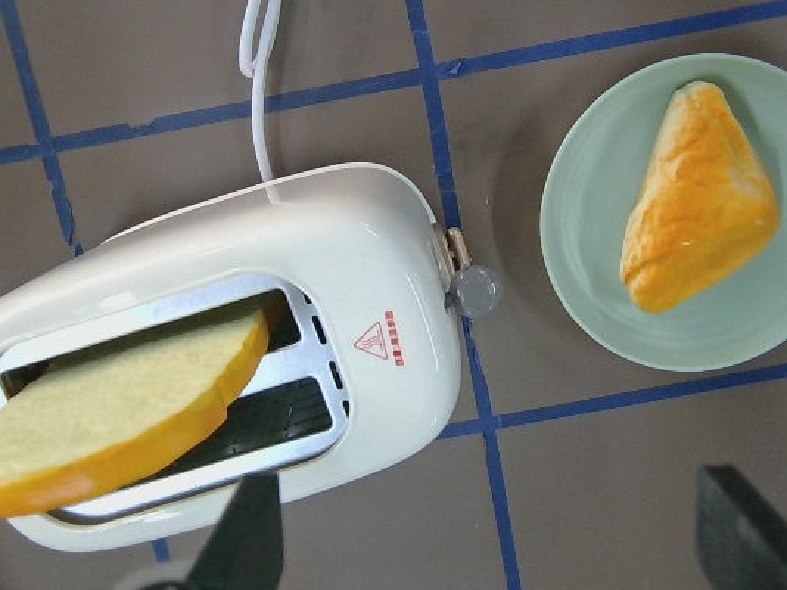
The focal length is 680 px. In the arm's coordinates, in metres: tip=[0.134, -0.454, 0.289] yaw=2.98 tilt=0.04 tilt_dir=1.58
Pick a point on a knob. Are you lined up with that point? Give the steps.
Knob: pixel (475, 291)
Where the gripper would land: (458, 318)
Gap right in the image ≈ 0.008 m
Gap up in the image ≈ 0.011 m
Image right, in the arm's axes = (cos(yaw), sin(yaw)) = (cos(2.98), sin(2.98)) = (-0.987, 0.161)
Image up, in the arm's axes = (-sin(yaw), cos(yaw)) = (-0.161, -0.987)
Move = gap right × image right + gap up × image up = 0.008 × (-0.987, 0.161) + 0.011 × (-0.161, -0.987) = (-0.010, -0.010) m
Goal = tip + move = (0.134, -0.454) + (-0.010, -0.010) = (0.124, -0.464) m
Length of the move = √((-0.010)² + (-0.010)²) = 0.014 m
Lined up (within 0.02 m)? 0.014 < 0.02, so yes
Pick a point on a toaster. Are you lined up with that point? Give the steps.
Toaster: pixel (358, 266)
Where the gripper would land: (458, 318)
Gap right in the image ≈ -0.042 m
Gap up in the image ≈ 0.030 m
Image right, in the arm's axes = (cos(yaw), sin(yaw)) = (cos(2.98), sin(2.98)) = (-0.987, 0.161)
Image up, in the arm's axes = (-sin(yaw), cos(yaw)) = (-0.161, -0.987)
Move = gap right × image right + gap up × image up = -0.042 × (-0.987, 0.161) + 0.030 × (-0.161, -0.987) = (0.037, -0.036) m
Goal = tip + move = (0.134, -0.454) + (0.037, -0.036) = (0.171, -0.490) m
Length of the move = √(0.037² + (-0.036)²) = 0.052 m
Lined up (within 0.02 m)? 0.052 ≥ 0.02, so no
